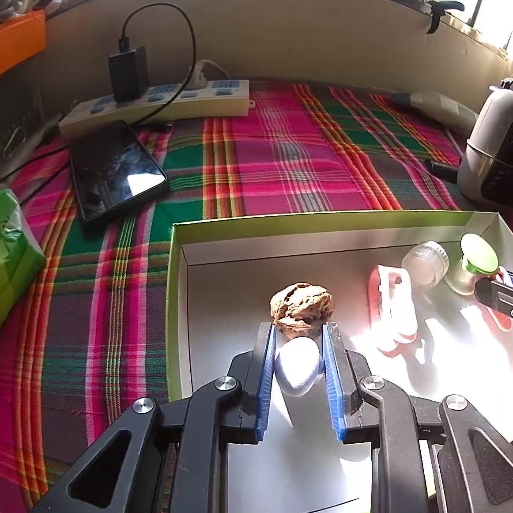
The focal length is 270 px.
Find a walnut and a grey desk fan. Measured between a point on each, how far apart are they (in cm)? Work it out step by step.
Walnut: pixel (301, 307), depth ≈ 11.9 cm
Grey desk fan: pixel (510, 160), depth ≈ 19.1 cm
Difference in the image plane ≈ 23.8 cm
Depth difference = 19.1 − 11.9 = 7.2 cm
Total distance = √(difference in the image plane² + depth difference²) = √(23.8² + 7.2²) = 24.9 cm
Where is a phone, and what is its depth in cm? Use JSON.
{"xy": [115, 175], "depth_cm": 18.1}
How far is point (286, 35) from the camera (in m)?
0.32
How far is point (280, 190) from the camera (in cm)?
20.3
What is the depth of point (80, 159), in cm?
19.0
